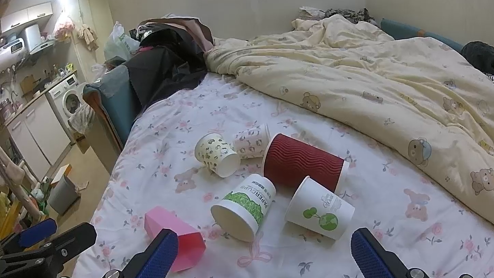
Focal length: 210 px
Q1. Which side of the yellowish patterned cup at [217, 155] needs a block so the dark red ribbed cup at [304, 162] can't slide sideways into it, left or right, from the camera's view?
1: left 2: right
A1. 2

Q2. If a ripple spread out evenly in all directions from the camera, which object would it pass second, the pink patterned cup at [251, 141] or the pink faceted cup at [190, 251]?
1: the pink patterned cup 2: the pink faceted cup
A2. 1

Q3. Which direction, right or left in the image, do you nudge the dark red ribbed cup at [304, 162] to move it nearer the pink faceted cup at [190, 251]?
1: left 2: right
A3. 1

